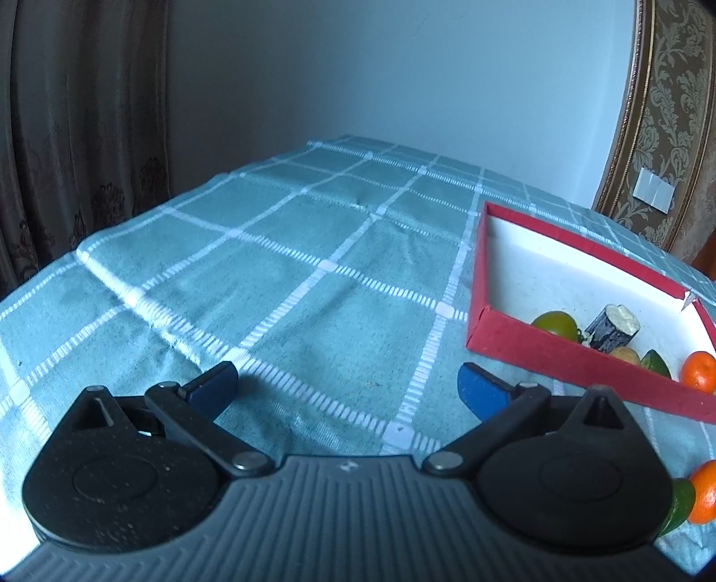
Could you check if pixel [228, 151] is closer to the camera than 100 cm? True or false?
true
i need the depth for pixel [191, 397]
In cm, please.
9.6 cm
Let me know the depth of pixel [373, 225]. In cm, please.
31.0 cm
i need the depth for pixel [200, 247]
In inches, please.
9.7 in
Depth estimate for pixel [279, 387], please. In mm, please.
153 mm
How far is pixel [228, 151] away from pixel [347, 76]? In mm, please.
390 mm
